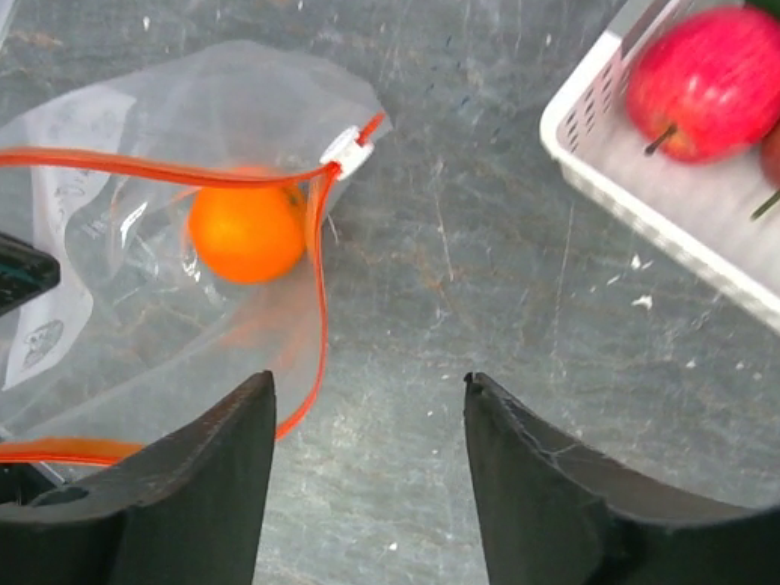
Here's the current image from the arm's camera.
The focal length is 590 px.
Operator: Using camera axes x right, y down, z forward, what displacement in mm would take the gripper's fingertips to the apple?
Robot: (169, -135, 141)
